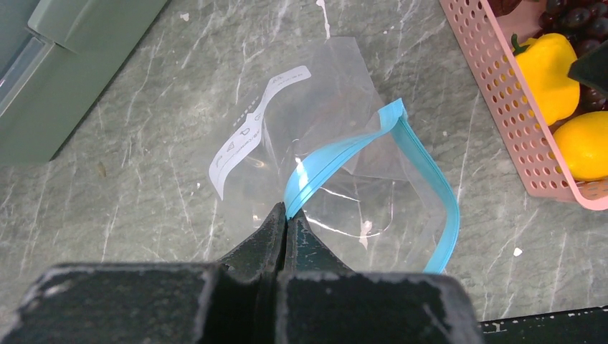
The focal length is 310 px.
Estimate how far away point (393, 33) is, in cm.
38.1
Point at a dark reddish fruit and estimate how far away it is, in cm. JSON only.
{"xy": [591, 31], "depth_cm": 30.0}
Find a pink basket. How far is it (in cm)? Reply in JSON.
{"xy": [482, 31], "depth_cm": 31.3}
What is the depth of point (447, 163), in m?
0.37
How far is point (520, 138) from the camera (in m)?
0.32
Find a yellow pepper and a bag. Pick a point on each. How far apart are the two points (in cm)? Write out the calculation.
Yellow pepper: at (545, 55), depth ~ 29.9 cm
Bag: at (290, 152), depth ~ 37.6 cm
Offset across the image ~ 26.9 cm
Depth offset = 37.6 - 29.9 = 7.7 cm
Distance = sqrt(offset across the image**2 + depth offset**2) = sqrt(26.9**2 + 7.7**2) = 28.0 cm
